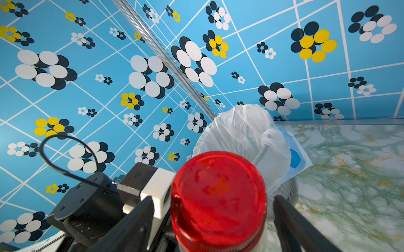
| sideways alignment to the white bag at pixel <240, 131> | 4 inches to the right |
| range to the white bag at pixel <240, 131> | 19 inches |
